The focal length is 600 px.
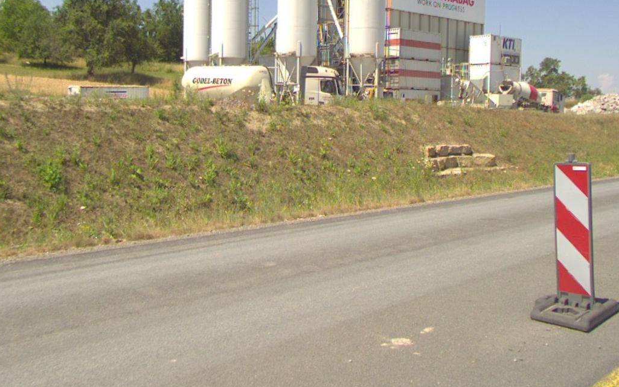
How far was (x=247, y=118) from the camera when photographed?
15837mm

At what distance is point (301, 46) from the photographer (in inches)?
1607

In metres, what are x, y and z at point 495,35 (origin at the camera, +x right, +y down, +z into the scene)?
(18.90, -15.54, 61.58)

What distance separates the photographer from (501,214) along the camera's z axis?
10.5m

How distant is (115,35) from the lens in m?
61.9

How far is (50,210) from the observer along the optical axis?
32.3 ft

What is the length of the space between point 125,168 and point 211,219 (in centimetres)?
321

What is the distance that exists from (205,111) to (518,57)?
56944 mm

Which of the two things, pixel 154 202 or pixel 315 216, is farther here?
pixel 154 202

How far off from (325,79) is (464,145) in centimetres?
1414

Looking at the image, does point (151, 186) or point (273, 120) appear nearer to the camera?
point (151, 186)

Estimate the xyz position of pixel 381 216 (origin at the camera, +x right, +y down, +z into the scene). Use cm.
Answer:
(117, 34, 1013)

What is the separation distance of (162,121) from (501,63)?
5540cm

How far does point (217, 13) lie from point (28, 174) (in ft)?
113

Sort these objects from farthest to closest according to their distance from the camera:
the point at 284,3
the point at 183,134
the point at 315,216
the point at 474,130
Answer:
1. the point at 284,3
2. the point at 474,130
3. the point at 183,134
4. the point at 315,216

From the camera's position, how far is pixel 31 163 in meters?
10.6

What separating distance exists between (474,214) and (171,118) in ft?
24.3

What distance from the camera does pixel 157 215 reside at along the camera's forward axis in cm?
953

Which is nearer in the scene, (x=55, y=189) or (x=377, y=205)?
(x=55, y=189)

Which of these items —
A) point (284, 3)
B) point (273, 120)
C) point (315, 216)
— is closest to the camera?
point (315, 216)

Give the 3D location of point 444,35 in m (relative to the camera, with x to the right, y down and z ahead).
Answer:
(14.09, -15.93, 62.63)

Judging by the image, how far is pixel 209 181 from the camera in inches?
508

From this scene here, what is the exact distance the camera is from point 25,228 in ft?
30.6
